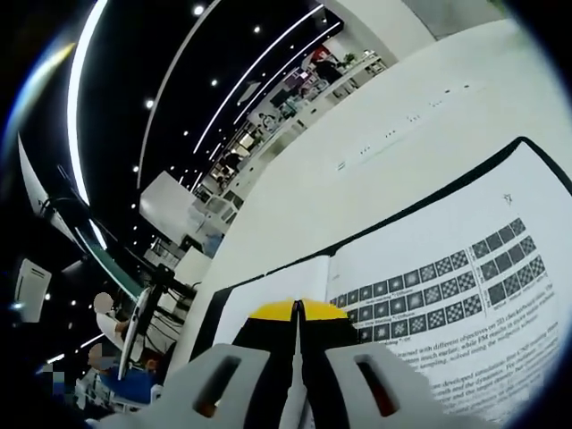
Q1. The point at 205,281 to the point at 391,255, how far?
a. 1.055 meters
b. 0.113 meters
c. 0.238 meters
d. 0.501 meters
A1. d.

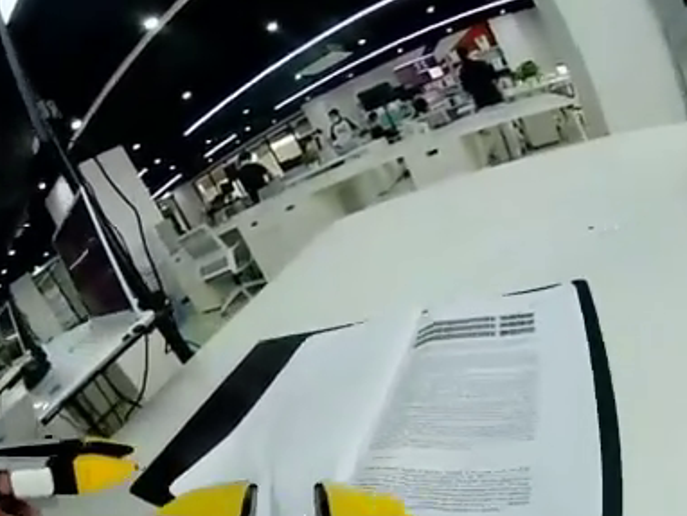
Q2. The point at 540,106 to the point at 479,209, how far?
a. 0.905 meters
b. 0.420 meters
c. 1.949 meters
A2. c.

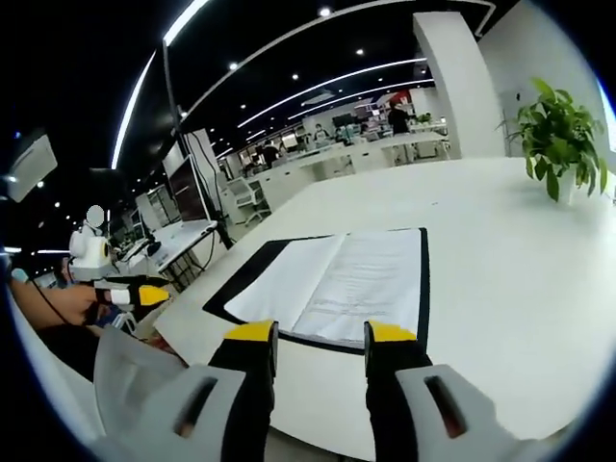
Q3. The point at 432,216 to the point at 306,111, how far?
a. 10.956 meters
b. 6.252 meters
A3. b.

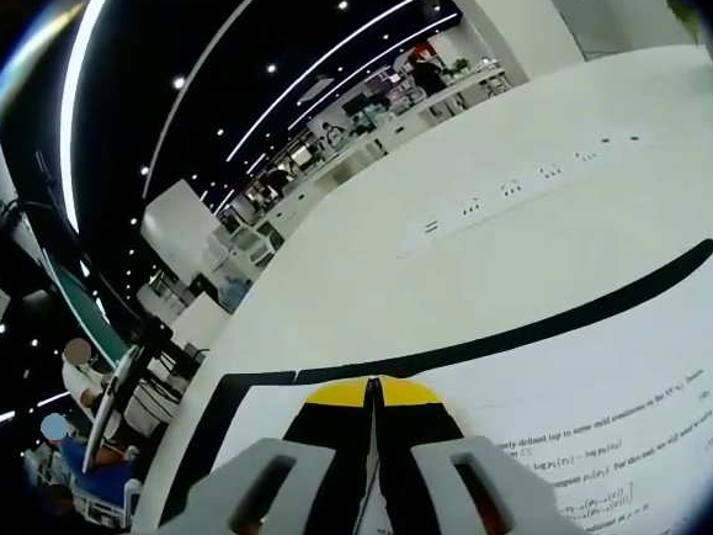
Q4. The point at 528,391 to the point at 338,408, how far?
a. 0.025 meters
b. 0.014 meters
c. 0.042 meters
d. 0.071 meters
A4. d.

